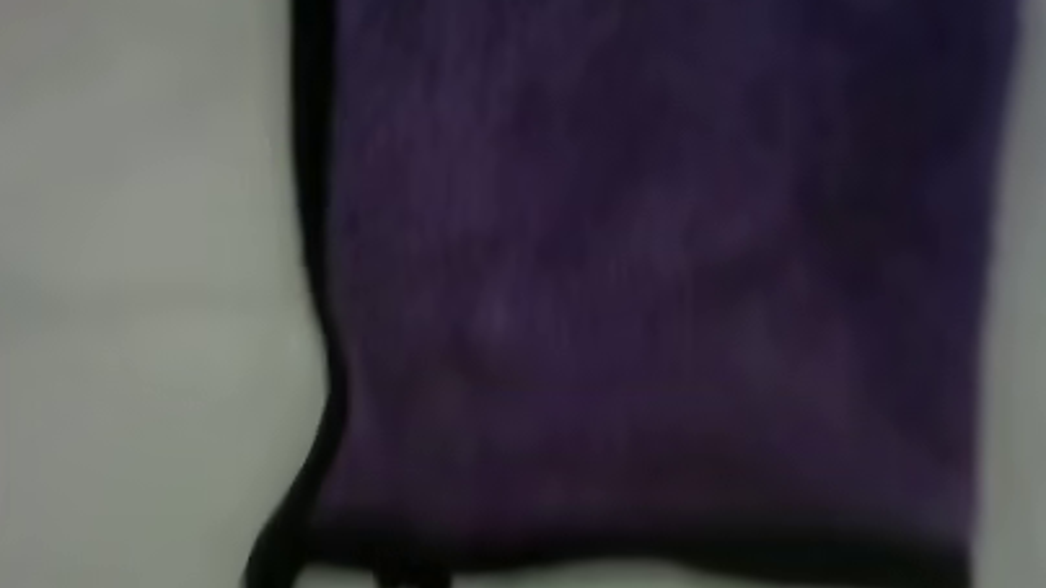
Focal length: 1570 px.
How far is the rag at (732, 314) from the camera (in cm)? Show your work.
True size ≈ 10.8 cm
Edges: (311, 284), (980, 333)
Apparent size = √((980 − 311)² + (333 − 284)²) = 671 px
Depth = focal length × true size ÷ apparent size = 1570 × 10.8 ÷ 671 = 25.3 cm
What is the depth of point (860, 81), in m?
0.243
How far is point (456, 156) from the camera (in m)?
0.250
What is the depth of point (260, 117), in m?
0.260
